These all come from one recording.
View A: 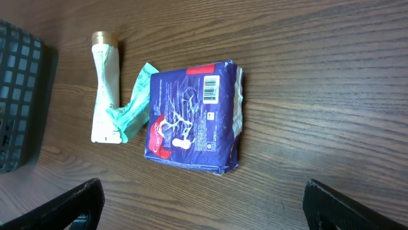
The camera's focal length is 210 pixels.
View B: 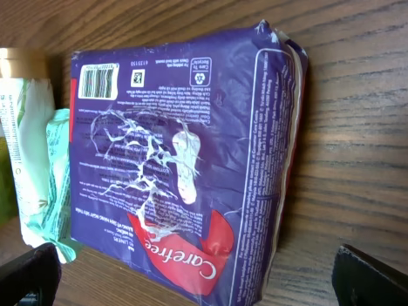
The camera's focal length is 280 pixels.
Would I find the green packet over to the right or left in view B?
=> Left.
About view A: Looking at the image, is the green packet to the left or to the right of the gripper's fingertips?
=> Left.
